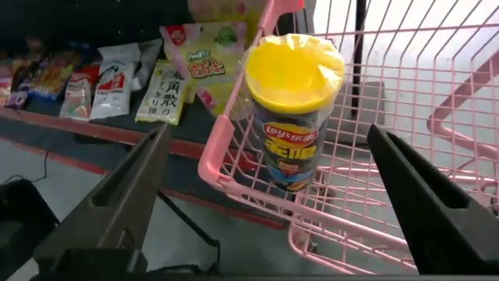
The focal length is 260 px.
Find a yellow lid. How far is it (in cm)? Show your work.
Position in the image: (295, 65)
Endpoints: (245, 74), (343, 74)
Size in the image = 343 - 245 = 98 px
Actual size ~ 6.7 cm
Depth = focal length * actual size / size in the image = 260 * 6.7 / 98 = 17.8 cm
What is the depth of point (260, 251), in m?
0.881
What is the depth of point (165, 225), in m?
1.062
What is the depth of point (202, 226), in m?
0.989
